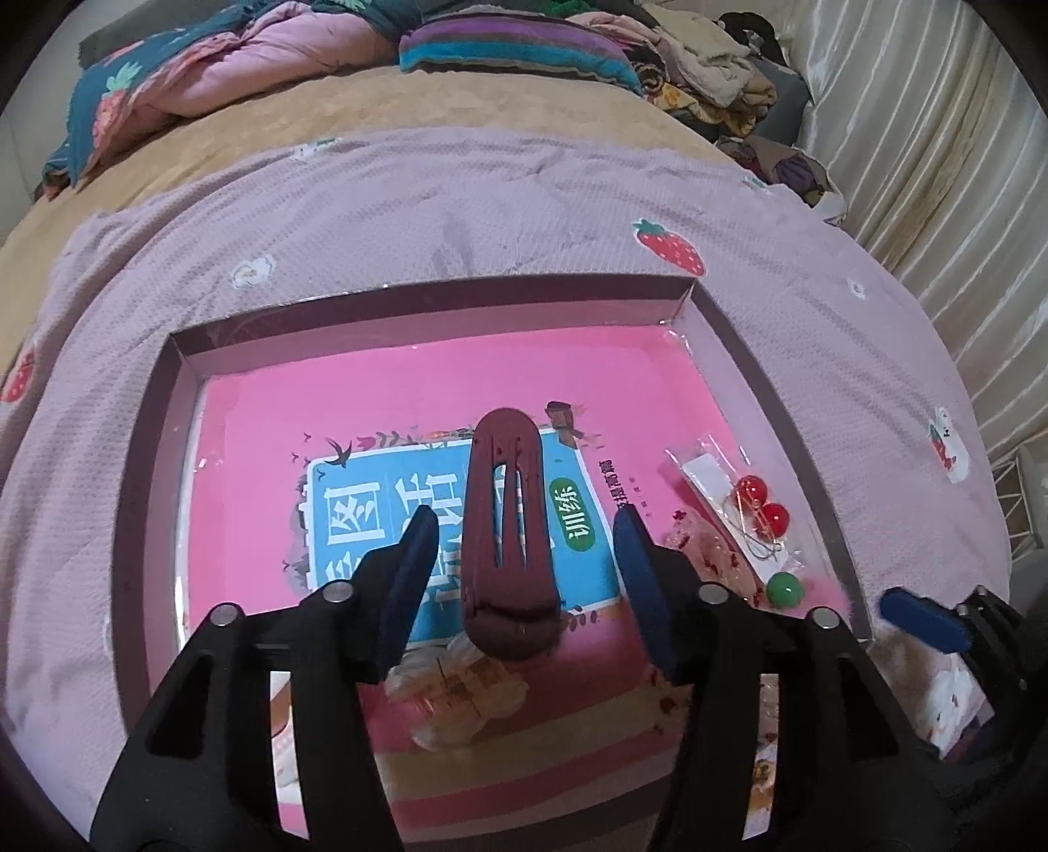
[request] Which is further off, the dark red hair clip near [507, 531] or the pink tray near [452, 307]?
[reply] pink tray
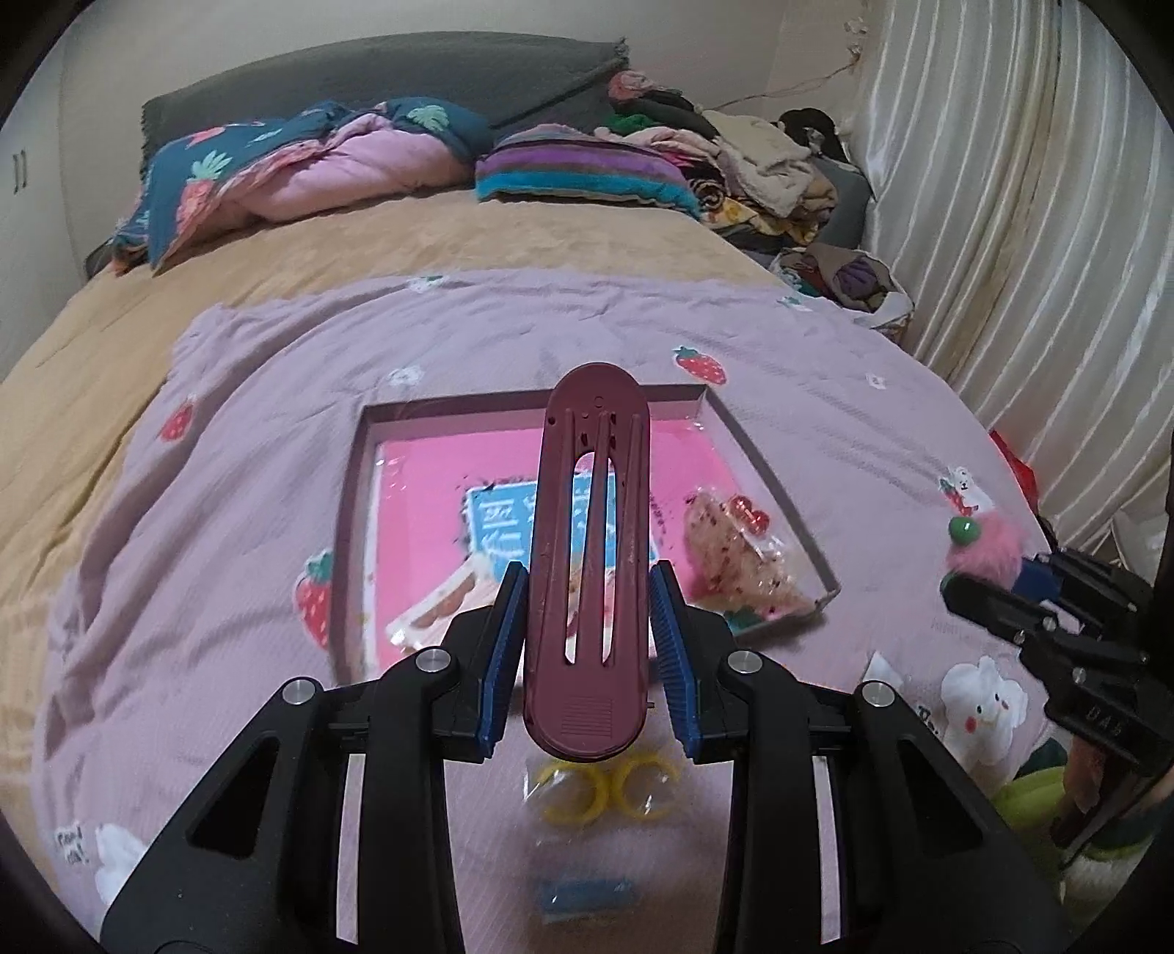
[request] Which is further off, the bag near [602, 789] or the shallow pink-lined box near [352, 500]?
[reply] shallow pink-lined box
